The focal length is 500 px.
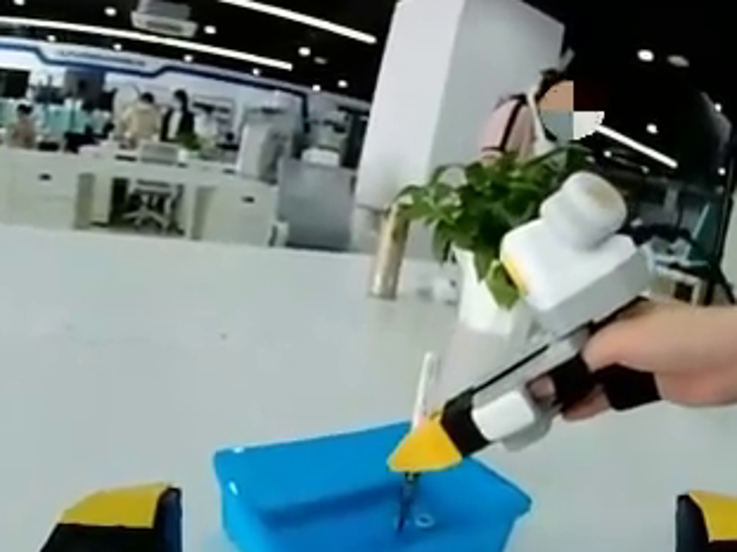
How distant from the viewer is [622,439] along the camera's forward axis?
497 mm

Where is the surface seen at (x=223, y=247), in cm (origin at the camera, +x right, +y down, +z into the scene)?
(-33.2, -6.2, 111.3)

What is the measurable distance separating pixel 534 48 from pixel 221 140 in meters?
3.360

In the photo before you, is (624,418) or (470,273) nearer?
(624,418)

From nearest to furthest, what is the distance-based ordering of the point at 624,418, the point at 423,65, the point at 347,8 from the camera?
1. the point at 624,418
2. the point at 423,65
3. the point at 347,8

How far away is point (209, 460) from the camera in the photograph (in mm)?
365

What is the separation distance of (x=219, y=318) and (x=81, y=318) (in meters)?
0.194

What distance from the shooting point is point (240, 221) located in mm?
2764

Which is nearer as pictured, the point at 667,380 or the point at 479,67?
the point at 667,380

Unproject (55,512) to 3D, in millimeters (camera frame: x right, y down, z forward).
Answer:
(-211, 155, 256)

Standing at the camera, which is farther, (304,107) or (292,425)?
(304,107)

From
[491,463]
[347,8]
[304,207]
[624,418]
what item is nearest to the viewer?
[491,463]

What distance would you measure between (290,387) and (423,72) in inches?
118.19

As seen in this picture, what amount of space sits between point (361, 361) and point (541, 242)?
0.399m

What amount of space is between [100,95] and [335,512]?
531.7 centimetres

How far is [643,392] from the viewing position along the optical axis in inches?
10.09

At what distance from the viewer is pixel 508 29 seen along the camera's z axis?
9.652 ft

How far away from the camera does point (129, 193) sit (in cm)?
428.2

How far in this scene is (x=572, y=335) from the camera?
0.248m

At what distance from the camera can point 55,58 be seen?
4247mm

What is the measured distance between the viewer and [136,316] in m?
0.614

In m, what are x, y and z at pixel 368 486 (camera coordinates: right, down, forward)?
(-0.003, 0.158, 0.352)

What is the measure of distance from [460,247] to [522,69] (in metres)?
2.780
